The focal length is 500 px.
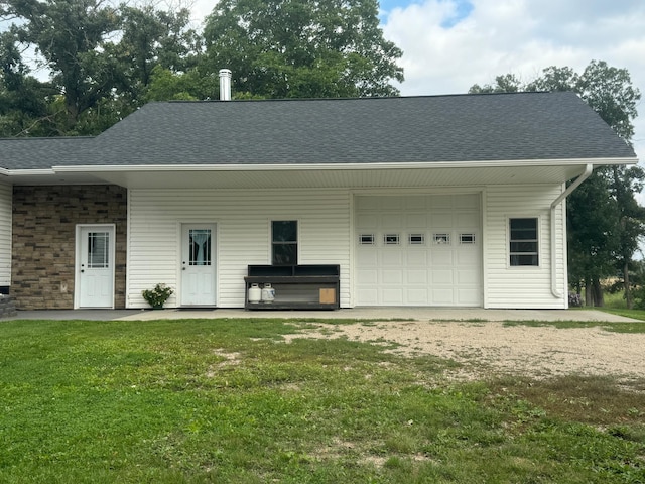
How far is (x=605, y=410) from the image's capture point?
3.92m

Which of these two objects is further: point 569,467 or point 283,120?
point 283,120

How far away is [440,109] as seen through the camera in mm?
13016

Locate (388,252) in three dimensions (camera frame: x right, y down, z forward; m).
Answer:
(1.55, 0.25, 11.73)

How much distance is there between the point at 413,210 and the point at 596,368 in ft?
21.9

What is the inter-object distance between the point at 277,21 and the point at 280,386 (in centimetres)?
2791

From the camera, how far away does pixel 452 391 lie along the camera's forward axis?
174 inches

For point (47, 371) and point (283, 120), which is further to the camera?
point (283, 120)

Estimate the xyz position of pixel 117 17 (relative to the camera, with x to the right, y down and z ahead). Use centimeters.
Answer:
(-1124, -1229, 2736)

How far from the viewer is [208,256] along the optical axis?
1174cm

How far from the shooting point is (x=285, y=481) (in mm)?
2793

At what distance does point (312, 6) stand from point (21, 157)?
2139cm

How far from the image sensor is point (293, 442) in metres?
3.34

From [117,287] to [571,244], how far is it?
69.0ft

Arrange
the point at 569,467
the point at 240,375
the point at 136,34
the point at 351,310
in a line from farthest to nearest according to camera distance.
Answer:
the point at 136,34 → the point at 351,310 → the point at 240,375 → the point at 569,467

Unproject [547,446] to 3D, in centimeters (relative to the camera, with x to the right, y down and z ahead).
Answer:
(146, 132, 323)

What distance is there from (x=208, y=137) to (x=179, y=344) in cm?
615

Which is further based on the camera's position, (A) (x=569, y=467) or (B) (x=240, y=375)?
(B) (x=240, y=375)

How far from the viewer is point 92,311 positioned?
11.2m

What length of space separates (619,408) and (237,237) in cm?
888

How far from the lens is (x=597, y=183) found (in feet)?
77.0

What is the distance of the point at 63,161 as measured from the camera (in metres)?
10.8

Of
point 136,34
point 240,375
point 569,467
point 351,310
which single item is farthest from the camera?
point 136,34
